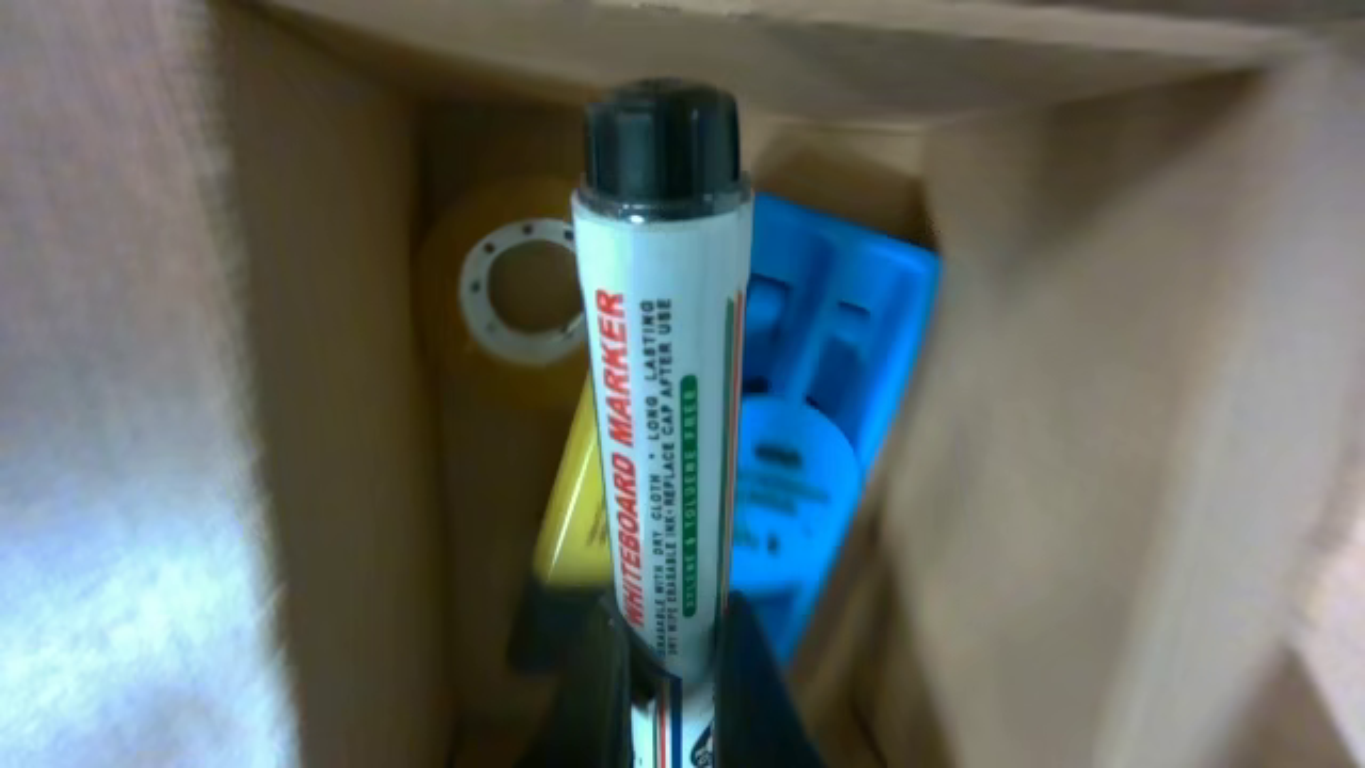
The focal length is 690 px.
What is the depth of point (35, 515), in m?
0.19
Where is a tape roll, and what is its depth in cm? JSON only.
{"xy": [519, 359], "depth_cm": 17.2}
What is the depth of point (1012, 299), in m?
0.15
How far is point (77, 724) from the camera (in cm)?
20.4
